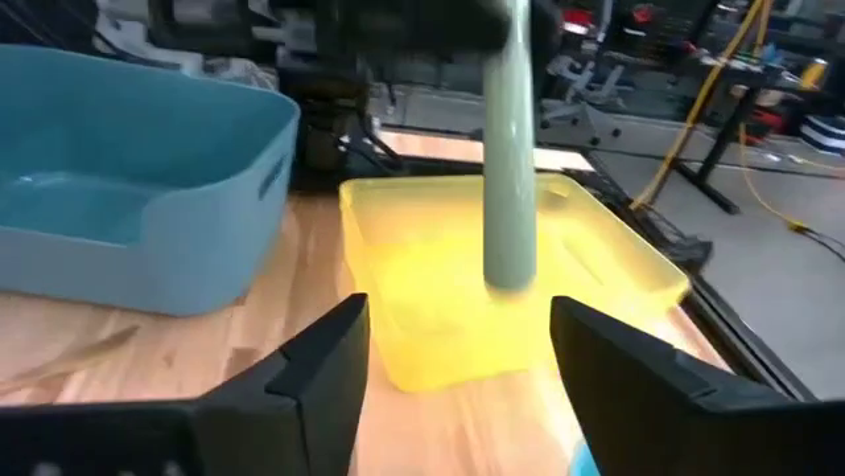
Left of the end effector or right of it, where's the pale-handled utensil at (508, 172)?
right
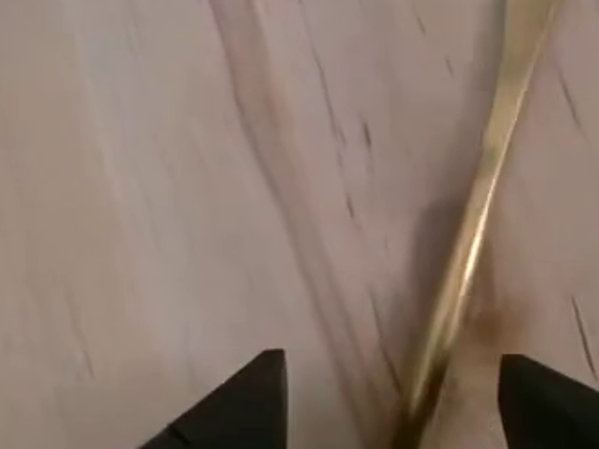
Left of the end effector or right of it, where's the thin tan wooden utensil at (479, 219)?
right
